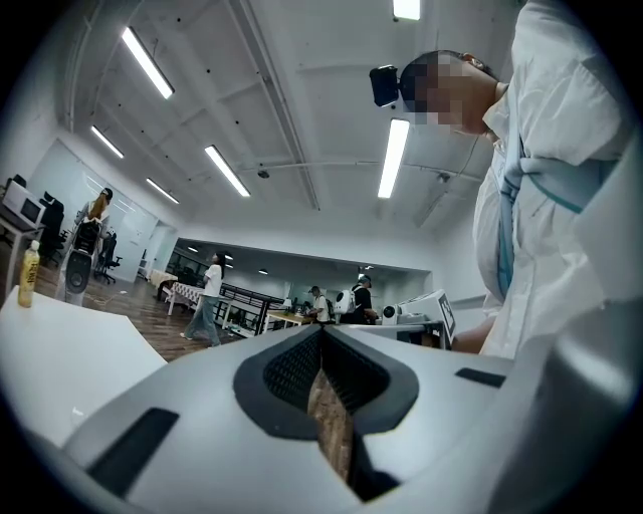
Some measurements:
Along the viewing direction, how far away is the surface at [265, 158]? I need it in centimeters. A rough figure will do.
about 267 cm
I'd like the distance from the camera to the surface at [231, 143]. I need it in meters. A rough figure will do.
about 2.38 m
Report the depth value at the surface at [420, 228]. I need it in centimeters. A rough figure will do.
about 302 cm
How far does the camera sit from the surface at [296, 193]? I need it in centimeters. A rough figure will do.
about 341 cm
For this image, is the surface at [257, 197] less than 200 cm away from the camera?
no
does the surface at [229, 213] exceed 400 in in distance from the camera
no
